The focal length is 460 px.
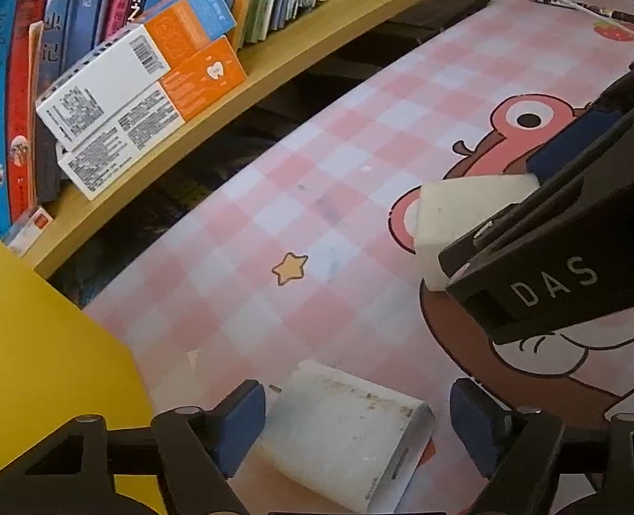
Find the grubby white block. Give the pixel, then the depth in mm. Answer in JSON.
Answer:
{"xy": [342, 444], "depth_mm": 141}

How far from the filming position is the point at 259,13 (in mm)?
349

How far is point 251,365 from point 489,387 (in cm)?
10.8

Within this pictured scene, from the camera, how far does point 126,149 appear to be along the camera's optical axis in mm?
295

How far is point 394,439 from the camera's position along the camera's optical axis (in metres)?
0.134

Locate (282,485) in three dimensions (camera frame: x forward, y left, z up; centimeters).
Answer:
(16.7, 1.5, -9.0)

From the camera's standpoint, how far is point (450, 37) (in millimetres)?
332

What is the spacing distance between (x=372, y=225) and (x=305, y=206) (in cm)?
4.7

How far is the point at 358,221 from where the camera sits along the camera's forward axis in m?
0.241

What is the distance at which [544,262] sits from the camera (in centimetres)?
7.1

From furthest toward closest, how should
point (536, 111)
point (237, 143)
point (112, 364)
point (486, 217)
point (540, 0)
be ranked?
1. point (237, 143)
2. point (540, 0)
3. point (536, 111)
4. point (112, 364)
5. point (486, 217)

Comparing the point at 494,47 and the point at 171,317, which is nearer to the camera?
the point at 171,317

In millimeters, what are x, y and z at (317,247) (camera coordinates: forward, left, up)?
(240, 0, 5)

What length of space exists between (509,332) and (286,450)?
0.092 m

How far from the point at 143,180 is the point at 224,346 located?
5.76 inches

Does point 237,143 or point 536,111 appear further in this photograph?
point 237,143

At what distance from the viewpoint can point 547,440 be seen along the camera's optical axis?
0.254ft

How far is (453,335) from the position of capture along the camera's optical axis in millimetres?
180
